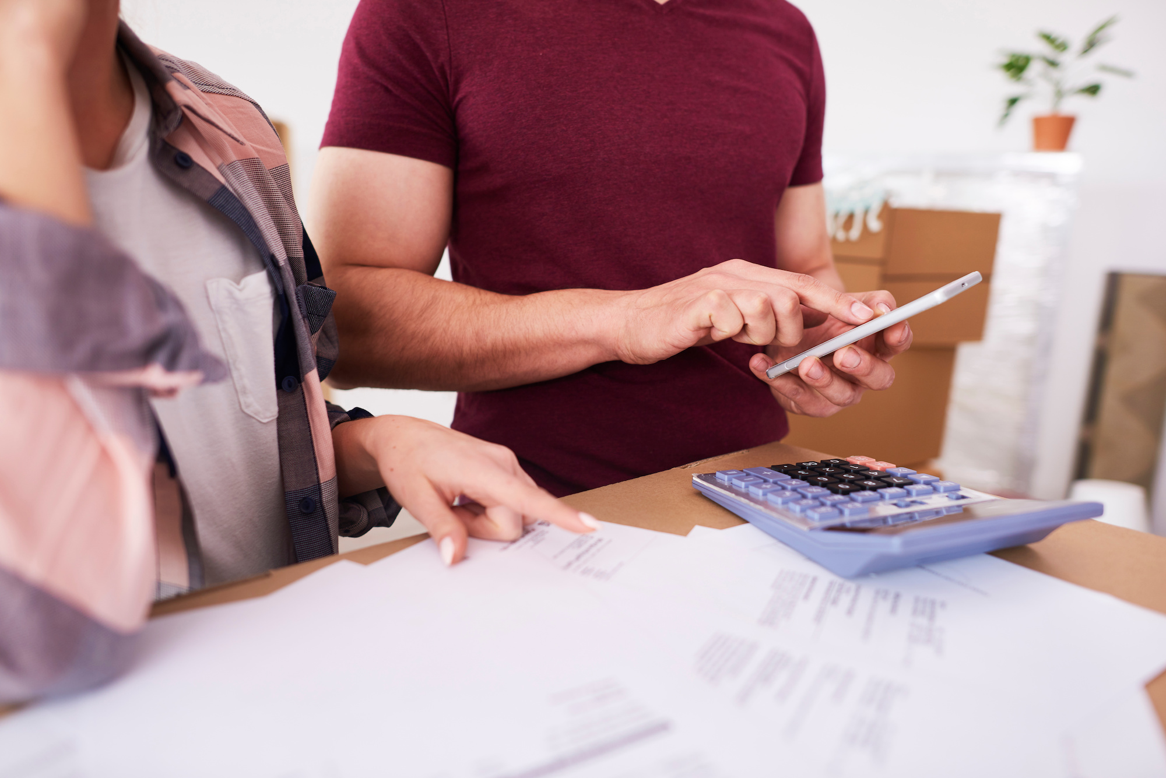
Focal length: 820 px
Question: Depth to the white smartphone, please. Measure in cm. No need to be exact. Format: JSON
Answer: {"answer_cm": 43}

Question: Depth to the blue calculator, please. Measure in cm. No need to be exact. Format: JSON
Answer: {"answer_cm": 37}

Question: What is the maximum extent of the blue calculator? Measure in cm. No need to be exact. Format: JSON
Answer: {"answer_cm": 18}

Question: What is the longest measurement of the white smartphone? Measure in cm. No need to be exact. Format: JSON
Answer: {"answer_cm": 12}

